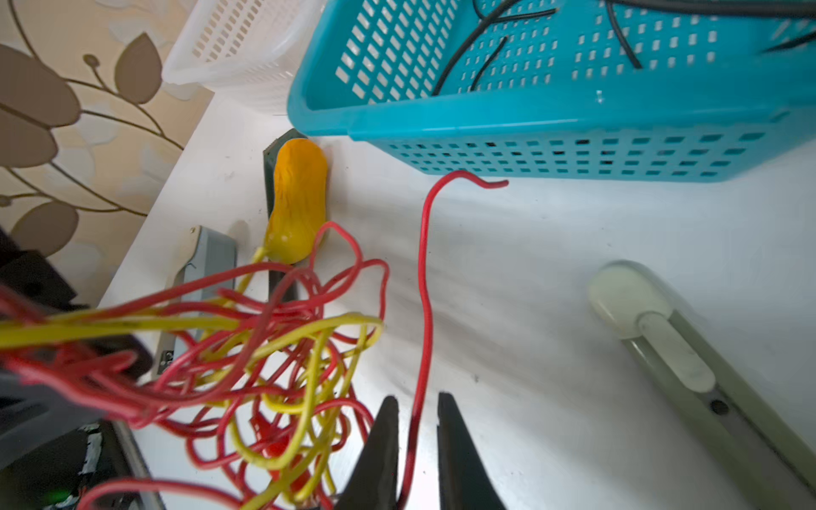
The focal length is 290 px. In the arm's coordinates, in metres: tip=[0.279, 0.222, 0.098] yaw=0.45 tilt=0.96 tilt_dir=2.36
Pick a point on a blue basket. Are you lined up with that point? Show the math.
Blue basket: pixel (562, 114)
Going straight down, the gripper lands at: (481, 397)
Error right in the picture ≈ 0.059 m
Error up in the picture ≈ 0.079 m
Picture right, in the arm's axes = (cos(yaw), sin(yaw)) = (cos(0.45), sin(0.45)) = (0.900, 0.435)
Picture up, in the arm's axes = (-sin(yaw), cos(yaw)) = (-0.435, 0.900)
Move = error right · picture right + error up · picture up = 0.059 · (0.900, 0.435) + 0.079 · (-0.435, 0.900) = (0.019, 0.097) m
New position = tip + move = (0.279, 0.222) + (0.019, 0.097) = (0.298, 0.319) m
Length of the move = √(0.019² + 0.097²) = 0.099 m
Lined up (within 0.02 m)? 0.099 ≥ 0.02, so no
